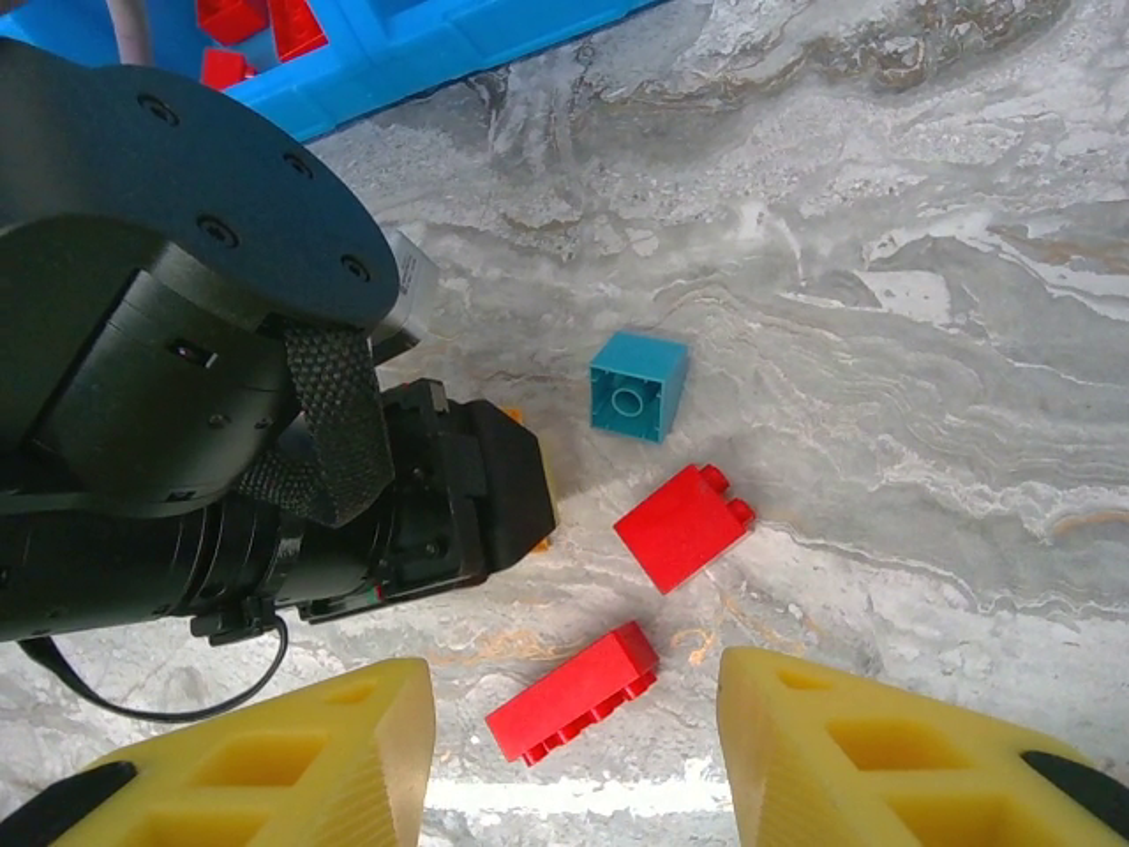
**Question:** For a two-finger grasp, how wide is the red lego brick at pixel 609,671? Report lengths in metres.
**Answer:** 0.023 metres.

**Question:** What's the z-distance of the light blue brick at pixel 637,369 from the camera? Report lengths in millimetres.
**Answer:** 265 millimetres.

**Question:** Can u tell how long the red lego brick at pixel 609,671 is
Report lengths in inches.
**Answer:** 2.7 inches.

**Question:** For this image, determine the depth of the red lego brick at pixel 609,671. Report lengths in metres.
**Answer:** 0.250 metres.

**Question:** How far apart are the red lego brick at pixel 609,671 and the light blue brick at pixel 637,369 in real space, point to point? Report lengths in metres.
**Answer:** 0.113 metres.

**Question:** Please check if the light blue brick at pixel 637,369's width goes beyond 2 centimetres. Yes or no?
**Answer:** Yes.

